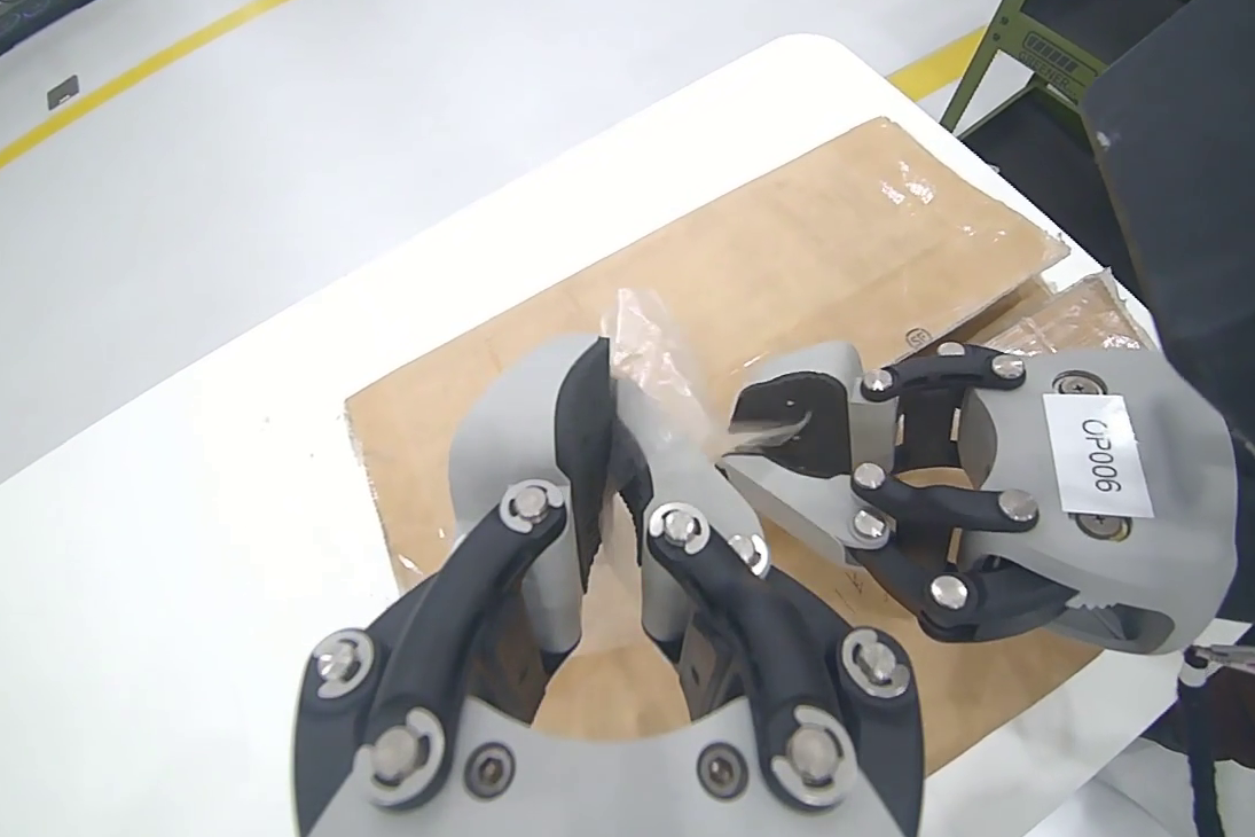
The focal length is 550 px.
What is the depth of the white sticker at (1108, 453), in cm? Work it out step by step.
Physical span ≈ 2.0 cm
Edges: (1055, 463), (1138, 448)
Span in pixels = √((1138 − 1055)² + (463 − 448)²) = 84 px
Depth = focal length × physical span / span in pixels = 550 × 2.0 / 84 = 13.1 cm
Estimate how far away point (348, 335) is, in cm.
45.9
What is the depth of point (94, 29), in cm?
167.8
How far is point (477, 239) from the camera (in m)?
0.482
